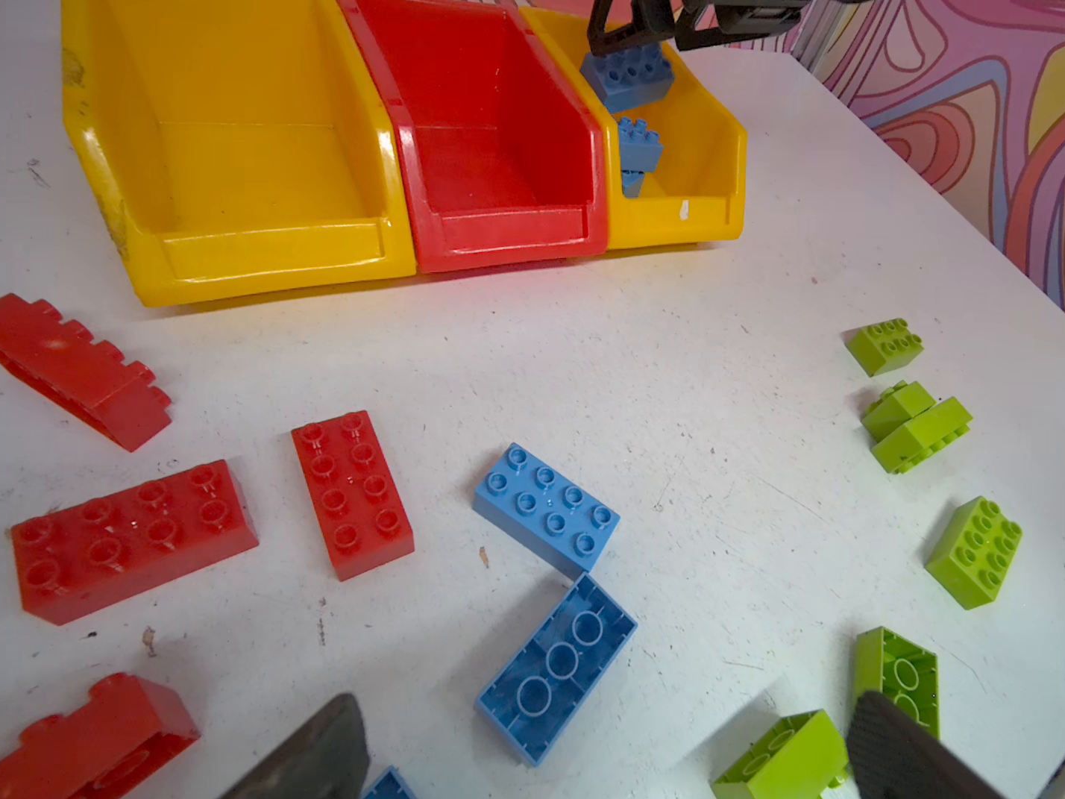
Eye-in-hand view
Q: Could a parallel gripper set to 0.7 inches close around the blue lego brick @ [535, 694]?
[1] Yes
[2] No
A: 2
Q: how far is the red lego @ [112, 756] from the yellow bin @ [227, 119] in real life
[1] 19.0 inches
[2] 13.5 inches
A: 2
